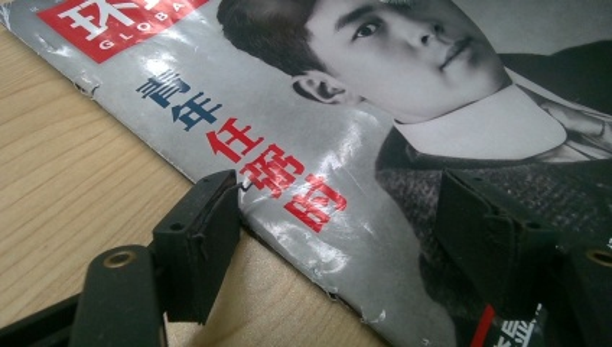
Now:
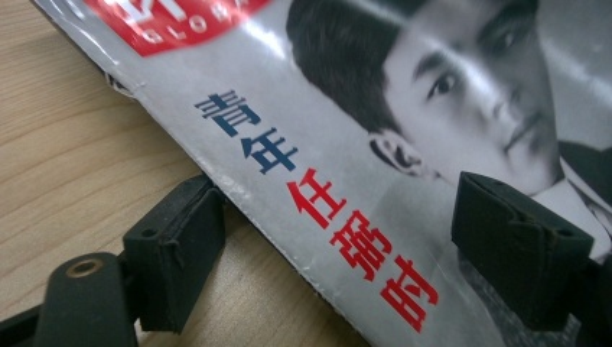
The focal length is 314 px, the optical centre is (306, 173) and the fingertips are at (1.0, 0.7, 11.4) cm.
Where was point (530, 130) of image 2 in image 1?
[465, 50]
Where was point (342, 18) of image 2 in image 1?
out of view
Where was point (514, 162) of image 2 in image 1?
[451, 76]
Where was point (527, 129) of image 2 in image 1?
[461, 49]
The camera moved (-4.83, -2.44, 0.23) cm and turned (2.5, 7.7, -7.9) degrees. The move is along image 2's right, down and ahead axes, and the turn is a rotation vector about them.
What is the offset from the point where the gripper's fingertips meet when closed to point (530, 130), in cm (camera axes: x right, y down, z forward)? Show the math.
In image 1: (465, 50)
Lens distortion: small
Corrected for the turn = (465, 50) rotated by (-2.5, -7.7, 7.9) degrees = (426, 91)
Disparity in x = 426 − 530 = -104 px
Pixels from centre = 426 − 306 = 120 px
Depth = (focal length × move right − pixels from centre × move ahead) / disparity = (314 × (-4.83) − 120 × 0.23) / (-104) = (-1516.62 − 27.6) / (-104) = -1544.22 / (-104) = 14.8 cm
Right of the camera = (x − centre x) × depth / focal length = (530 − 306) × 14.8 / 314 = 10.6 cm
Down from the camera = (y − centre y) × depth / focal length = (130 − 173) × 14.8 / 314 = -2.0 cm
From the fingertips = (right, down, depth) − fingertips = (10.6, -2.0, 14.8) − (1.0, 0.7, 11.4) = (9.6, -2.7, 3.4) cm
Between the fingers? no
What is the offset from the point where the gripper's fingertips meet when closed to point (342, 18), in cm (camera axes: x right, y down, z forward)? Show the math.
In image 1: out of view, so can't triangulate
Estimated depth ≈ 15.2 cm
Right of the camera = (x − centre x) × depth / focal length = (342 − 306) × 15.2 / 314 = 1.7 cm
Down from the camera = (y − centre y) × depth / focal length = (18 − 173) × 15.2 / 314 = -7.5 cm
From the fingertips = (right, down, depth) − fingertips = (1.7, -7.5, 15.2) − (1.0, 0.7, 11.4) = (0.7, -8.2, 3.8) cm
Between the fingers? no
